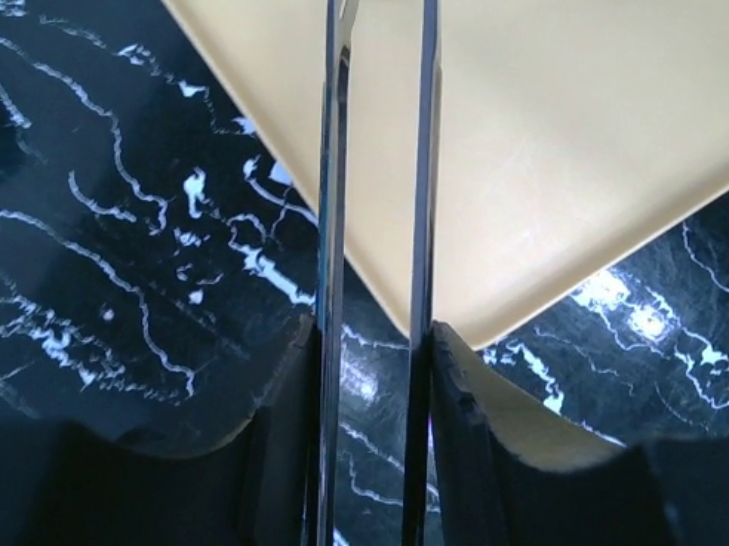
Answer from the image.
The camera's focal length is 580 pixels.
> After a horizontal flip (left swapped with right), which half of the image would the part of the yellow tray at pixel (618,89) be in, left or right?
left
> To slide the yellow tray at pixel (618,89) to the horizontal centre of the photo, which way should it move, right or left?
left
